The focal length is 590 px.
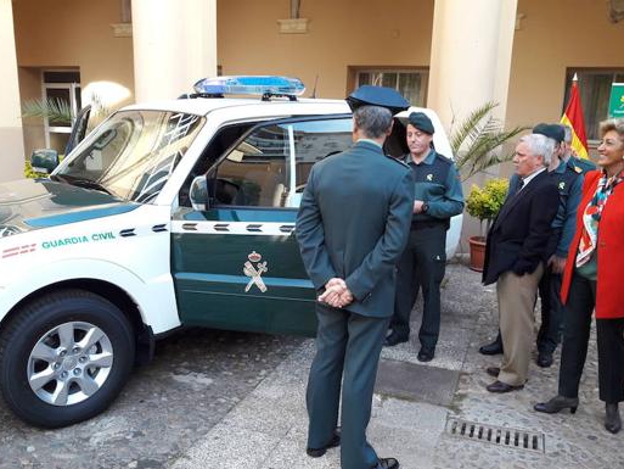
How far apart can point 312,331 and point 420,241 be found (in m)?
1.11

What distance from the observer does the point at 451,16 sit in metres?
7.36

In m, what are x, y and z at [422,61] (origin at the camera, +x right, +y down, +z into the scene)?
(2.06, -3.23, 11.08)

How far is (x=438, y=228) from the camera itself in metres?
4.33

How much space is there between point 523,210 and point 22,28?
538 inches

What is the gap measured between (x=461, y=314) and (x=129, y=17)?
1043 cm

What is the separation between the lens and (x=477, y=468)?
316 centimetres

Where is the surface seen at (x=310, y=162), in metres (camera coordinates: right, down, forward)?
(-0.01, -0.50, 4.11)

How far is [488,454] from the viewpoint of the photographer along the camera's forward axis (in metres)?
3.29

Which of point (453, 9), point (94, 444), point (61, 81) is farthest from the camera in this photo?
point (61, 81)

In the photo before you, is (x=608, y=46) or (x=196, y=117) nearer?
(x=196, y=117)

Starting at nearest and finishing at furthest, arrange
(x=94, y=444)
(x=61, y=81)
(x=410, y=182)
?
(x=410, y=182) → (x=94, y=444) → (x=61, y=81)

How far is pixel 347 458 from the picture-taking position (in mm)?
2936

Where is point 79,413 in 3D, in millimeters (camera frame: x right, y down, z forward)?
(-1354, 1042, 3394)

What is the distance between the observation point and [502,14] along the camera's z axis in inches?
294

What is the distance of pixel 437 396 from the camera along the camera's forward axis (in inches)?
155

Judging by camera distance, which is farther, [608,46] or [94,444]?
[608,46]

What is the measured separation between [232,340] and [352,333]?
2.04 m

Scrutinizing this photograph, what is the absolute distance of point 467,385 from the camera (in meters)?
4.14

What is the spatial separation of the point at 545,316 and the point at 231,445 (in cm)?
266

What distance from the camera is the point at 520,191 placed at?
3843mm

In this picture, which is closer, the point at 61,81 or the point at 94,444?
the point at 94,444

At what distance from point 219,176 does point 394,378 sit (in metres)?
1.86
